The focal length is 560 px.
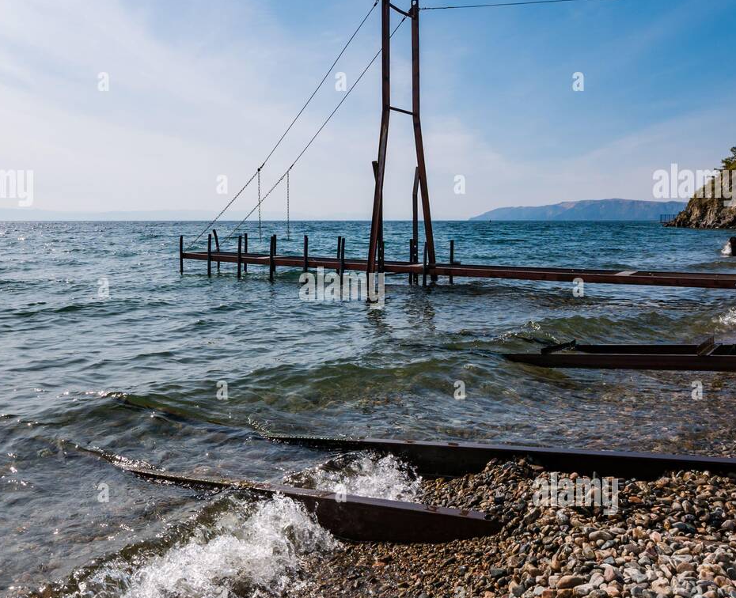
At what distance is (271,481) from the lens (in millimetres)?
6942

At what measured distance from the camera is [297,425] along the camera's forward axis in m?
9.32

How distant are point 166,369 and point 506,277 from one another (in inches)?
580

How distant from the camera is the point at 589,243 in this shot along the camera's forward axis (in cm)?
7562

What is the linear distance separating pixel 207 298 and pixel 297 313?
6.77m

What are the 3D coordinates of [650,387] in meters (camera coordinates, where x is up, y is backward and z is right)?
(-1.72, -11.03, 5.41)

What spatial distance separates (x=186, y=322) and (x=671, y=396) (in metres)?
15.1

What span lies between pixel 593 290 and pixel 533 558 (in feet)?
82.1

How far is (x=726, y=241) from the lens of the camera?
57551 millimetres

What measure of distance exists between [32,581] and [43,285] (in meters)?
29.3

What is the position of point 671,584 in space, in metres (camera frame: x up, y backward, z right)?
(-2.01, -3.96, 2.12)

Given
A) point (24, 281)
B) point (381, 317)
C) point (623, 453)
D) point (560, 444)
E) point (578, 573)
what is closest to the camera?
point (578, 573)

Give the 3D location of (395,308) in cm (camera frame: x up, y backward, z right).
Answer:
(-42, -2258, 107)

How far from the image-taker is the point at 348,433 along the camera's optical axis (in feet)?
29.1

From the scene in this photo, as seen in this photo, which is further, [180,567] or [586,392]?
[586,392]

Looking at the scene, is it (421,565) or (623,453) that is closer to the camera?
(421,565)

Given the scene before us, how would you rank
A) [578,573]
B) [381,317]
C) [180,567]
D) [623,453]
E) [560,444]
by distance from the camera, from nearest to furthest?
[578,573], [180,567], [623,453], [560,444], [381,317]

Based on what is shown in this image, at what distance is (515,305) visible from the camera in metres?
23.2

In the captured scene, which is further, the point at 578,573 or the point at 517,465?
the point at 517,465

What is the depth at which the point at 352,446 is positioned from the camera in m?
7.71

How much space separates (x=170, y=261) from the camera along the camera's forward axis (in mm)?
47682

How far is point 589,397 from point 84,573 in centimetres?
871

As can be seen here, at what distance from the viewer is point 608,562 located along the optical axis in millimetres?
4324
